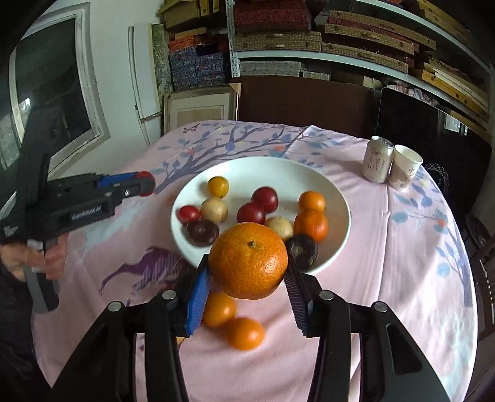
[request] Where should a robot be, left or right of the cloth at x=402, y=256, to push it away from the side edge of the picture it's nearest?
[reply] right
[request] Right or left: which direction should I push the paper cup to close its gap with the photo's centre line?
[reply] left
[request] Would the paper cup be right of centre in a horizontally flipped copy of this image?
[reply] no
[request] If y grows downward from the top of the photo, does the large orange at x=248, y=260 have a smaller y than the paper cup?
[reply] no
[request] If a function returns true when its first argument is nearer the camera, does `check(the paper cup, the large orange at x=248, y=260)` return true?
[reply] no
